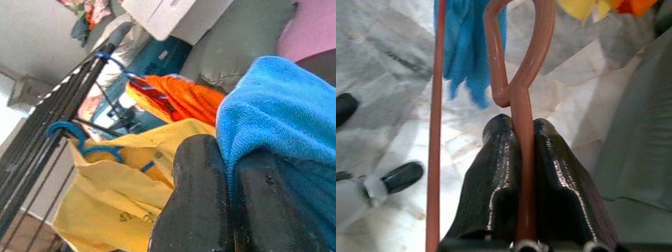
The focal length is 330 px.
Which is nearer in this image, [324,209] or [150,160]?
[324,209]

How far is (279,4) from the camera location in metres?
0.941

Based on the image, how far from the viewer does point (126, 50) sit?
1264mm

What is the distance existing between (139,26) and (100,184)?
771 mm

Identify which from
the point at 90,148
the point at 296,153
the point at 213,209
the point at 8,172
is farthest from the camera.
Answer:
the point at 8,172

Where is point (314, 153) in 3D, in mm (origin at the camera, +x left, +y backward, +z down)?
(-43, -90, 8)

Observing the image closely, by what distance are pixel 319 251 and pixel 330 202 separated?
1.92 inches

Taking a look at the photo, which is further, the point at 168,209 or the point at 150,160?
the point at 150,160

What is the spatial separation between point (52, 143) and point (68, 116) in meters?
0.056

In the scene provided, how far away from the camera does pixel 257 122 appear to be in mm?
87

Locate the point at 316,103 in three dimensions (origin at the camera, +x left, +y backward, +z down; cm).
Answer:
(-4.9, -10.1, -0.8)

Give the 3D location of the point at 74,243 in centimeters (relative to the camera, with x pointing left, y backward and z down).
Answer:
(19.2, -67.3, 24.4)

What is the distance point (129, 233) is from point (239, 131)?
0.615 metres

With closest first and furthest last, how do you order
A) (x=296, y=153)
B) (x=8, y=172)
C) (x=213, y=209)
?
(x=213, y=209) → (x=296, y=153) → (x=8, y=172)

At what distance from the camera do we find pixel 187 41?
117.4cm

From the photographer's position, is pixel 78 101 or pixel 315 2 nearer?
pixel 78 101

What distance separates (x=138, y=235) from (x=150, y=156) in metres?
0.175

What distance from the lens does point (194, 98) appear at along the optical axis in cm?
64.4

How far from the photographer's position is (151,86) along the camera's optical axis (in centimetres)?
69.0

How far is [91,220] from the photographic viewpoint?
0.652 m

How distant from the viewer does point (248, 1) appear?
0.973 metres

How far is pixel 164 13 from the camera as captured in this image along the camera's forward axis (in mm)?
1070

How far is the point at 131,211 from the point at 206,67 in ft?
1.656
